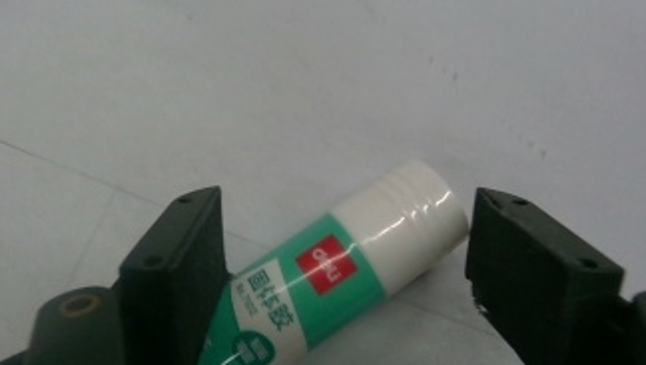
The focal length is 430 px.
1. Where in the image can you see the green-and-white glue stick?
<325, 286>
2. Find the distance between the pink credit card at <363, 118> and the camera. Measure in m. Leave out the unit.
Not in view.
